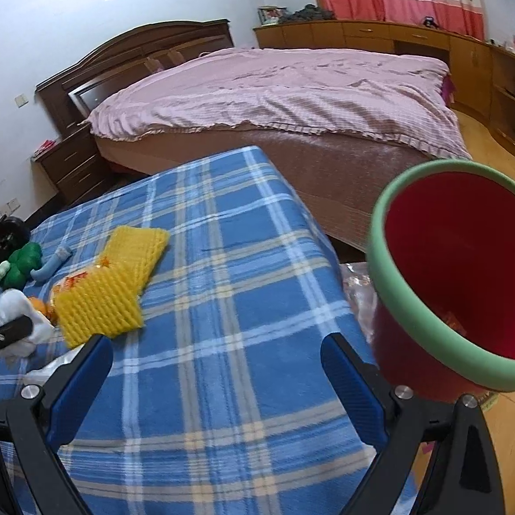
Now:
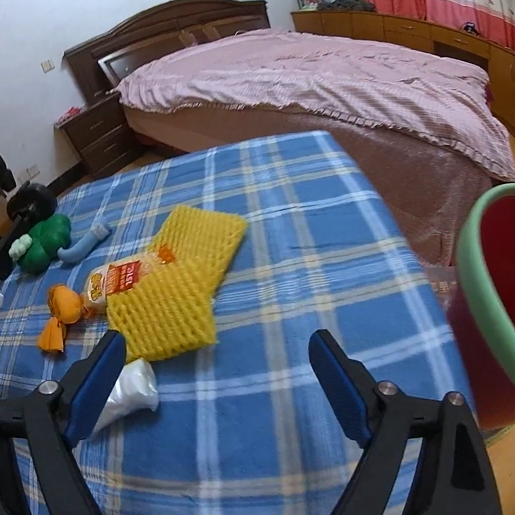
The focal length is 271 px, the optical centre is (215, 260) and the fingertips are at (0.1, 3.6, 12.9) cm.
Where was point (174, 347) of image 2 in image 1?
[108, 331]
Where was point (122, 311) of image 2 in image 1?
[68, 306]
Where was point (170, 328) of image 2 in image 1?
[106, 317]
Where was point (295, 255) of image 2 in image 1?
[205, 255]
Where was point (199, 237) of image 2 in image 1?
[131, 249]
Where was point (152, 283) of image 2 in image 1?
[91, 283]
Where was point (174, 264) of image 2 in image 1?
[107, 267]
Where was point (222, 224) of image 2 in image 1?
[148, 237]
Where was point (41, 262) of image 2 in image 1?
[18, 282]
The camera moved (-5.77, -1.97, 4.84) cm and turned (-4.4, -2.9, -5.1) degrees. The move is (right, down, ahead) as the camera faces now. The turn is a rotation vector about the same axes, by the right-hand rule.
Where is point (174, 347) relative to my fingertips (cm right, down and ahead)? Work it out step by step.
Same point in image 1: (108, 331)
Lens distortion: too large to triangulate
Estimated depth ≈ 16.4 cm
Right of the camera ≈ -2.6 cm
Down from the camera ≈ 5.5 cm
From the fingertips = (right, down, depth) - fingertips = (-2.6, 5.5, 16.4) - (0.1, 3.6, 12.9) = (-2.7, 1.9, 3.5) cm
Between the fingers? no
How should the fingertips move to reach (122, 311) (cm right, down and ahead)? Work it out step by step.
Same point in image 1: (68, 306)
Lens distortion: too large to triangulate
Estimated depth ≈ 17.6 cm
Right of the camera ≈ -6.4 cm
Down from the camera ≈ 3.5 cm
From the fingertips = (right, down, depth) - fingertips = (-6.4, 3.5, 17.6) - (0.1, 3.6, 12.9) = (-6.5, -0.1, 4.7) cm
Between the fingers? no
